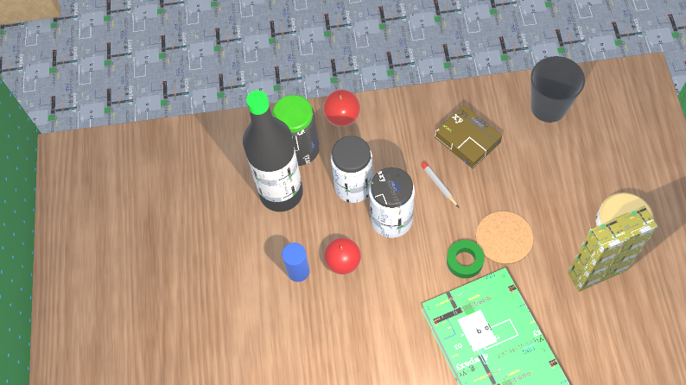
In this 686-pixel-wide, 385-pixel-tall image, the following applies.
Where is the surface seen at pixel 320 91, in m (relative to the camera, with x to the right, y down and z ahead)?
(-0.066, -0.289, 2.509)

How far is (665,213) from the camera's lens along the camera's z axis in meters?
1.448

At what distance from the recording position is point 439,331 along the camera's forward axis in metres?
1.347

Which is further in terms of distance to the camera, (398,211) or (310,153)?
(310,153)

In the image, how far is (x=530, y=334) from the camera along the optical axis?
1.338 meters

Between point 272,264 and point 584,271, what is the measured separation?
0.496 metres

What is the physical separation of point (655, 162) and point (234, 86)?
136.5 cm

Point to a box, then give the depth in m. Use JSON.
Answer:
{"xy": [468, 136], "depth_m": 1.498}

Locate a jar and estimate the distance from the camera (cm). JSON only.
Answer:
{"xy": [391, 202], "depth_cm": 133.6}

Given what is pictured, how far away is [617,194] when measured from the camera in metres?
1.429

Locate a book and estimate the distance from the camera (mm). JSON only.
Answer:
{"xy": [495, 348], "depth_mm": 1331}

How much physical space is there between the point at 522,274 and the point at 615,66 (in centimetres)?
44.0

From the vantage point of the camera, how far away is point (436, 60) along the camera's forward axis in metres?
2.535

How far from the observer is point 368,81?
251.6cm

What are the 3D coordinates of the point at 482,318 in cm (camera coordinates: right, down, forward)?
(21.5, 19.4, 135.2)

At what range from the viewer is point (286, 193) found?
56.23 inches

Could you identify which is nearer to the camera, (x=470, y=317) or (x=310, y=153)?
(x=470, y=317)

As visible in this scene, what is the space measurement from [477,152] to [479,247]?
17.0cm

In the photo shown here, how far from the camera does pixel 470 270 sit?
1.401m
